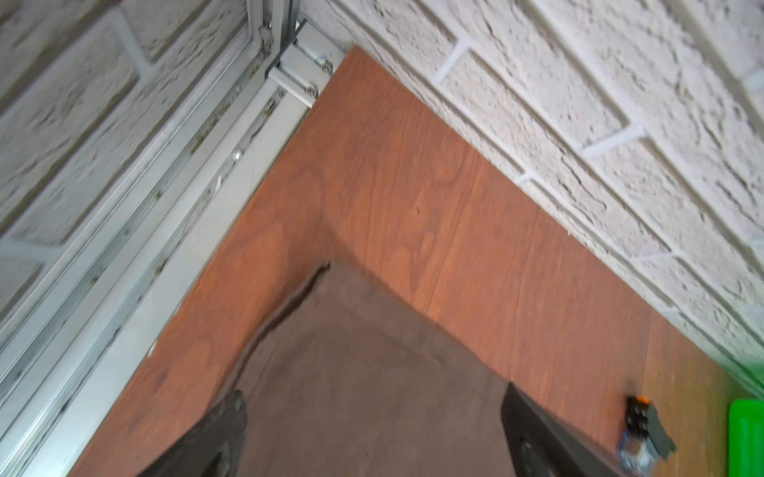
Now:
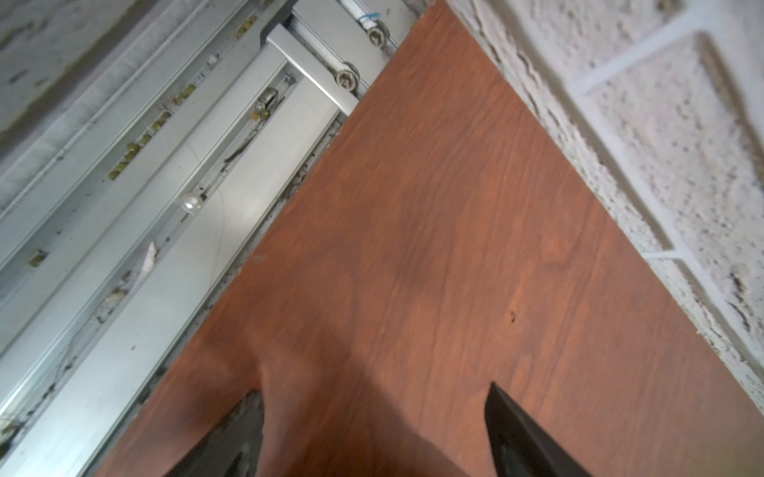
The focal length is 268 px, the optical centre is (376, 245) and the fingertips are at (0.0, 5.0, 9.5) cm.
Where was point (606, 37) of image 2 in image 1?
[436, 55]
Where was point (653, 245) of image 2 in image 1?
[515, 172]
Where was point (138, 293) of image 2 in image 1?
[215, 199]
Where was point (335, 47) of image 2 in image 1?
[304, 76]
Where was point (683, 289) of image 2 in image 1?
[547, 202]
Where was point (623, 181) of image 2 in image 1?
[480, 132]
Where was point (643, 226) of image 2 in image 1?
[504, 160]
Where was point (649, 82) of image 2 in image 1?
[462, 73]
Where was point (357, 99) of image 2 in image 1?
[316, 99]
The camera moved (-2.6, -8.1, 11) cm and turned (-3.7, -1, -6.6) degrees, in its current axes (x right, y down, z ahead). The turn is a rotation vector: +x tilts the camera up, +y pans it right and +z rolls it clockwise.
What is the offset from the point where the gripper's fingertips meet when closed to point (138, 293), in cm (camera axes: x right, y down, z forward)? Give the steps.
Match in image 1: (215, 199)
Lens distortion: small, but non-square pixels can throw off triangulation
Depth by eye: about 10.3 cm
Right of the camera: about -9.2 cm
Down from the camera: about 1.7 cm
From the fingertips = (right, down, depth) - fingertips = (-9.2, 1.7, 10.3) - (0.0, 5.0, 9.5) = (-9.2, -3.3, 0.8) cm
Between the fingers? no
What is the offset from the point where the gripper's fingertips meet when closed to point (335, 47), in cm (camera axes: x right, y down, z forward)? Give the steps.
Match in image 1: (304, 76)
Lens distortion: small
Corrected for the turn = (304, 76) rotated by (3.7, 1, 6.6) degrees = (328, 44)
Shift in x = 328 - 335 = -7 px, too small to triangulate
Depth by eye: about 13.3 cm
Right of the camera: about -2.0 cm
Down from the camera: about -9.2 cm
From the fingertips = (right, down, depth) - fingertips = (-2.0, -9.2, 13.3) - (0.0, 5.0, 9.5) = (-2.0, -14.2, 3.8) cm
Between the fingers? no
